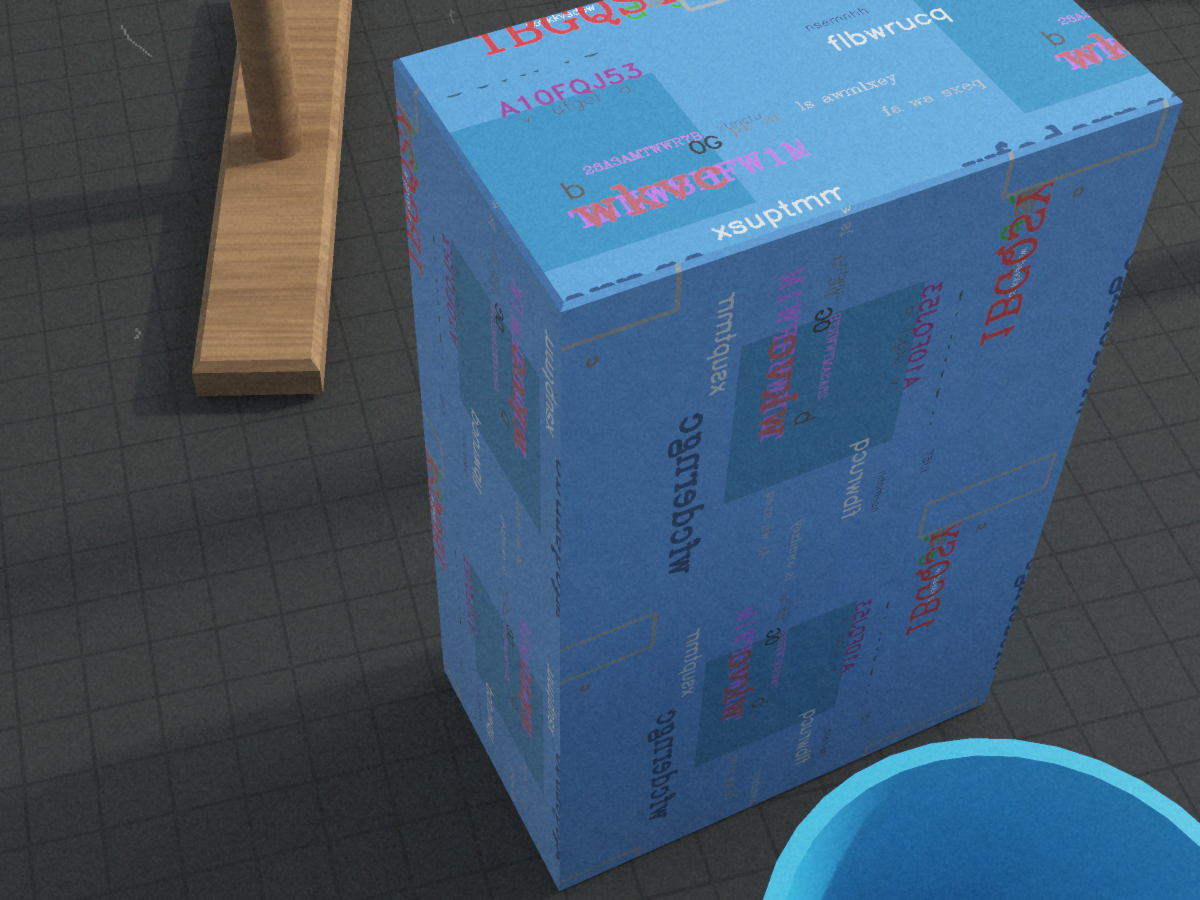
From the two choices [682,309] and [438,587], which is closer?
[682,309]

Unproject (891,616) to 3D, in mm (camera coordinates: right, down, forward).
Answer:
(54, 31, 338)

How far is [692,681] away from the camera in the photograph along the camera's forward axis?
320 mm

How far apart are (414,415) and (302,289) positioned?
0.142 ft

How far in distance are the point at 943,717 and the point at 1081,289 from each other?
12.4 cm

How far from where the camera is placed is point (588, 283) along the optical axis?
0.24 meters

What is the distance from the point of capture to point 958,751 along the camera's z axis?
0.28m

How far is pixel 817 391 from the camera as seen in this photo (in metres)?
0.27

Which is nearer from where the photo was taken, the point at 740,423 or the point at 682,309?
the point at 682,309

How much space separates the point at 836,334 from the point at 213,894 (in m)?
0.17

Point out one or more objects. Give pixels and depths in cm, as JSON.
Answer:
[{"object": "box", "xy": [751, 376], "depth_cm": 26.3}]

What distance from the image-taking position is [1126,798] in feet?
0.89

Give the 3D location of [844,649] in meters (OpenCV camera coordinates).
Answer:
(0.045, 0.037, 0.338)

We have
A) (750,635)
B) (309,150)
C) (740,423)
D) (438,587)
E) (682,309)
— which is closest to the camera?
(682,309)

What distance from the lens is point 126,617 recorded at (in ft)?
1.30

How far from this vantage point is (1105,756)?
379mm

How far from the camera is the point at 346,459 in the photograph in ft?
1.40

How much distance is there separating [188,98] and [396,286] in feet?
0.32
